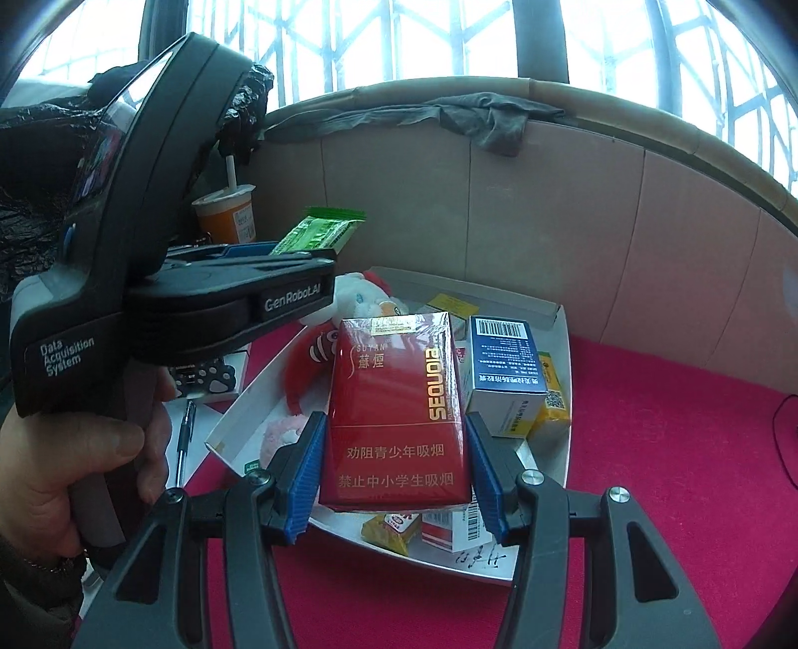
How far should the glossy cellophane-wrapped red pack at (x=394, y=452) move left/right, up/down and forward/back, in the camera's frame, to reach where the green snack packet at (x=325, y=226) is? [centimetres]
Answer: left 4.8 cm, up 11.7 cm, forward 9.9 cm
Is the glossy cellophane-wrapped red pack at (x=394, y=452) narrow enough to fit between fingers that open to 8 cm?
Answer: yes
